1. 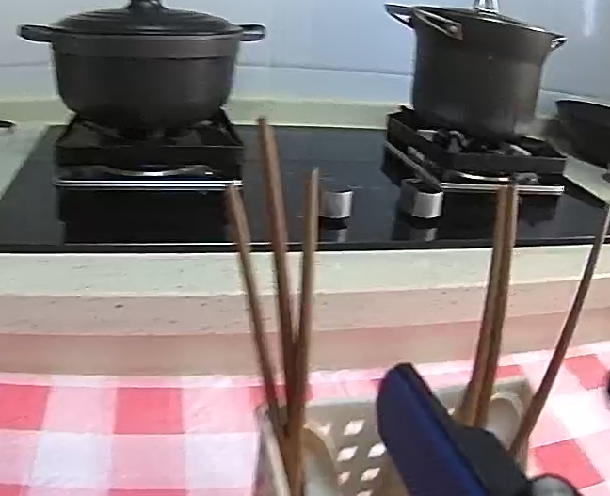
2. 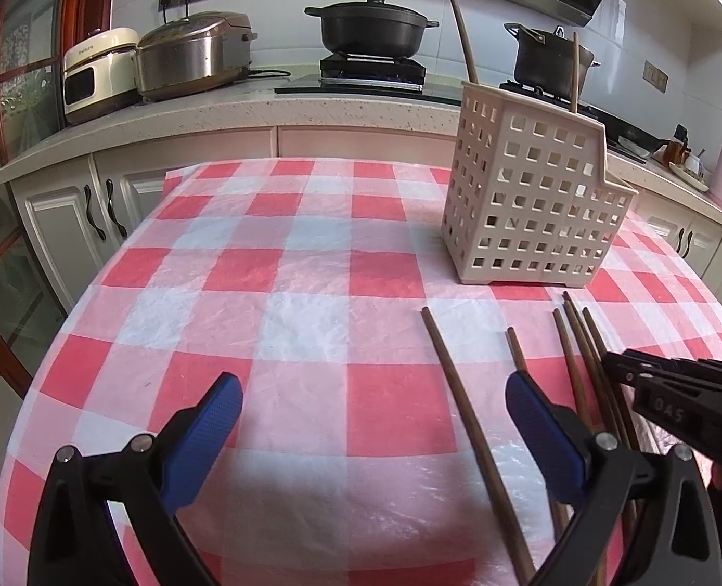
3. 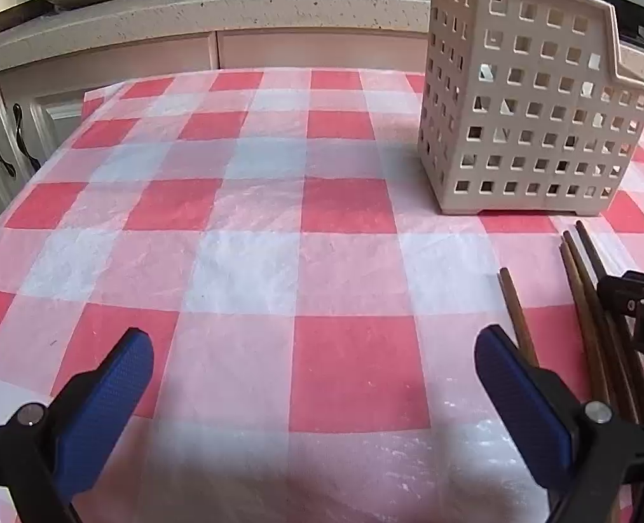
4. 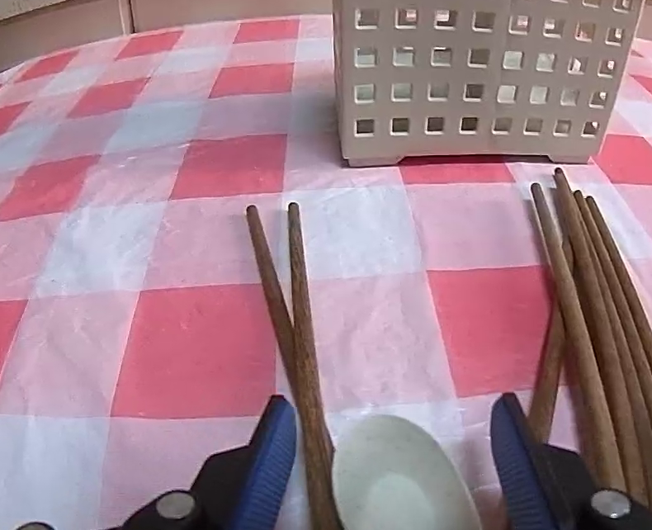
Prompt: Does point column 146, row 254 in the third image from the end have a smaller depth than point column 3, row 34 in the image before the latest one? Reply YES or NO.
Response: YES

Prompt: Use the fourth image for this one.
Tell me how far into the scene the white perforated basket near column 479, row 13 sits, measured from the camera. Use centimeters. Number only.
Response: 19.3

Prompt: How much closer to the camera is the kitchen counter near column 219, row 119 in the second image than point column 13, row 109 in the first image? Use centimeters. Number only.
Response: 48.3

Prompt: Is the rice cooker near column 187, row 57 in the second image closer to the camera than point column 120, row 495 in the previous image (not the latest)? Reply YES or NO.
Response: NO

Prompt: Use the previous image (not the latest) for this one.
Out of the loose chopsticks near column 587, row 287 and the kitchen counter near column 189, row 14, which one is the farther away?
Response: kitchen counter

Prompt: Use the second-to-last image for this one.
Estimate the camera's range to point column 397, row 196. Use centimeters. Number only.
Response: 24.9

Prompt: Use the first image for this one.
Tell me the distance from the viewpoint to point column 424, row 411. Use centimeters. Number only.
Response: 10.9

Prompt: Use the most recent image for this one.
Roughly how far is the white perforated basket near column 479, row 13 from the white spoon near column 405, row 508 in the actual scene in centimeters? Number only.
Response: 19.2

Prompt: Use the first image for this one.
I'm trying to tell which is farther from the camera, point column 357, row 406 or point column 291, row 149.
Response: point column 291, row 149

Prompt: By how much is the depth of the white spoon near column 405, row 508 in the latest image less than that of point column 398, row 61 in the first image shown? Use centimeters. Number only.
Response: 91.8

